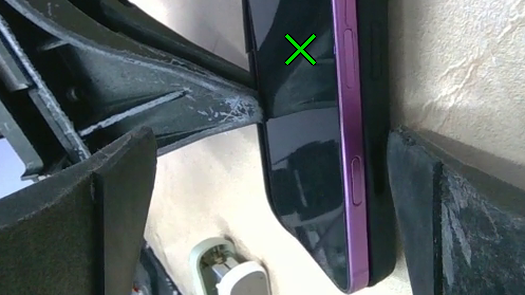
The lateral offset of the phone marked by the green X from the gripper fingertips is one centimetre right.
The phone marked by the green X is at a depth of sixteen centimetres.
